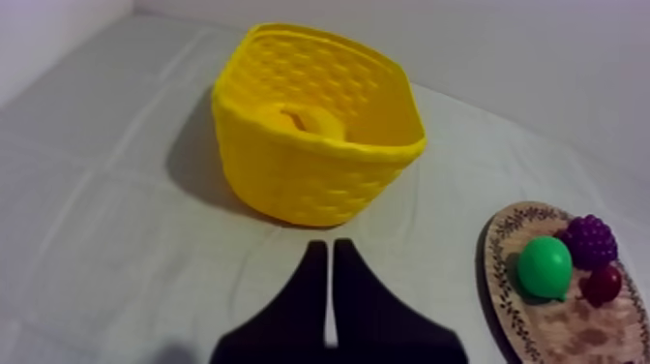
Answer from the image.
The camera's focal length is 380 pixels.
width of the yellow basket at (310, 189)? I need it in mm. 181 millimeters wide.
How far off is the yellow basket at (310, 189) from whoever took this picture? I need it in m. About 0.325 meters.
